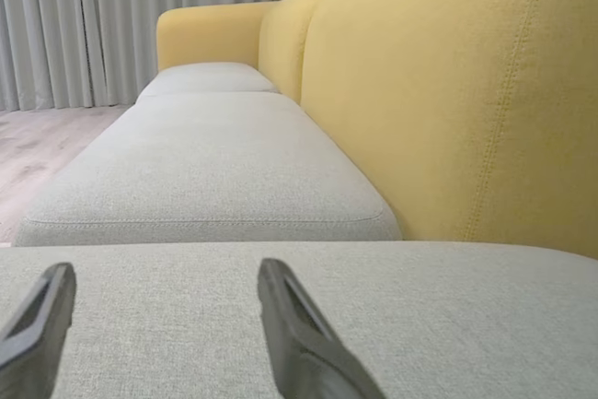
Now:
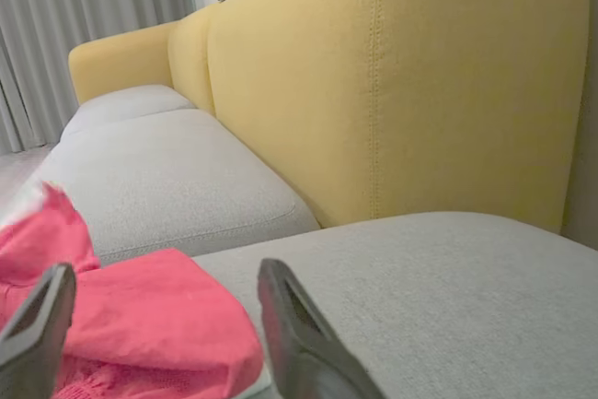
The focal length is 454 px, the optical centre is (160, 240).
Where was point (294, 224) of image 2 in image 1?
[378, 230]
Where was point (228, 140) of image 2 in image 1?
[315, 131]
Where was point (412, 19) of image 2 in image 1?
[568, 33]
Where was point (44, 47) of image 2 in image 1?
[135, 7]
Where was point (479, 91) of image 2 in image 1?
out of view
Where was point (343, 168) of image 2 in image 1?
[445, 181]
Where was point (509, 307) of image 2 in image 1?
out of view
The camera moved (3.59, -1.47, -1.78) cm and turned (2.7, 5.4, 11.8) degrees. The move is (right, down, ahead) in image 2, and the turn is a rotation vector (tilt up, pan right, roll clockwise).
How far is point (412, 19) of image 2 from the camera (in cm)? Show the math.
Match in image 1: (568, 33)
Lens distortion: too large to triangulate
Depth by eye ~ 50.8 cm
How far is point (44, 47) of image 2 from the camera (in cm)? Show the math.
Match in image 1: (135, 7)
Lens distortion: small
With the camera's turn undone = (135, 7) rotated by (-2.7, -5.4, -11.8) degrees = (48, 44)
Disparity in x = 48 - 44 = 4 px, too small to triangulate
Depth by eye ~ 335.1 cm
